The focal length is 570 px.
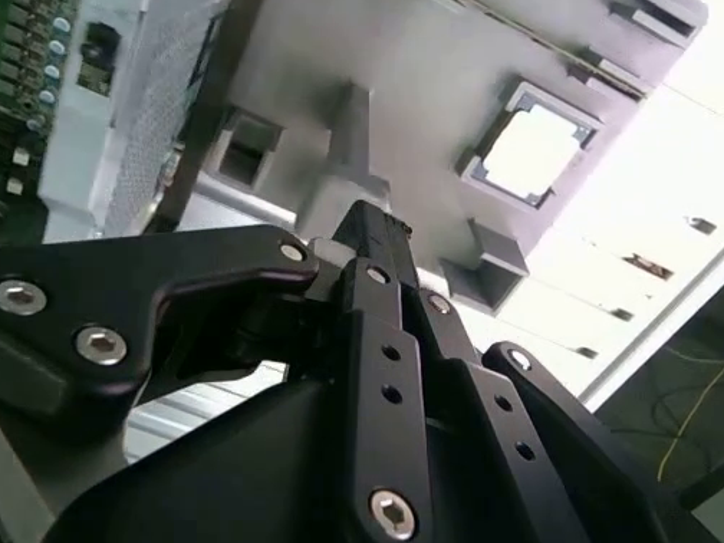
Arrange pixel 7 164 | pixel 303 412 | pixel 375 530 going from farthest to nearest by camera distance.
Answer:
pixel 7 164 → pixel 303 412 → pixel 375 530

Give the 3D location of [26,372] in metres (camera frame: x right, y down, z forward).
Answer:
(-0.040, 0.012, 0.065)

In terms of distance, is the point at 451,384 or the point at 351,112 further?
the point at 351,112

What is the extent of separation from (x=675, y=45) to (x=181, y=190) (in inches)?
10.97

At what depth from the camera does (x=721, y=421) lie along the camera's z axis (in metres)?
1.606

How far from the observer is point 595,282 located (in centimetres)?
39.8

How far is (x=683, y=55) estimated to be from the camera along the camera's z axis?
311 millimetres

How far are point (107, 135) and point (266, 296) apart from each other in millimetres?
95

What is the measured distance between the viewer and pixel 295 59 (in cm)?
30.8

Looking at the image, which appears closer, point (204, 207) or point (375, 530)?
point (375, 530)

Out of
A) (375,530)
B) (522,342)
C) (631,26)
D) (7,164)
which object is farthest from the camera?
(522,342)

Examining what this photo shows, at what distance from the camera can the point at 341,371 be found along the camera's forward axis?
0.090 meters

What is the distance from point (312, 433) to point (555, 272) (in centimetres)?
34.2

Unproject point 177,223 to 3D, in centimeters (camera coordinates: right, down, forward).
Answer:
(-11.7, -3.0, 35.4)

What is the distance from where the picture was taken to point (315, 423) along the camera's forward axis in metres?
0.083

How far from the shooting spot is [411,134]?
0.332 meters

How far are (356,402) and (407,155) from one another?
27.6 cm

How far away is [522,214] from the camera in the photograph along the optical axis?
0.363m

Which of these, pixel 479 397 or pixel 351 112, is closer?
pixel 479 397

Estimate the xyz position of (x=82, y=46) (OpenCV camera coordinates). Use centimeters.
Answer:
(-7.8, -6.3, 15.3)

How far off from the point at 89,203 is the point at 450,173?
223 millimetres

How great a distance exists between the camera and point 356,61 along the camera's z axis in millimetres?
309
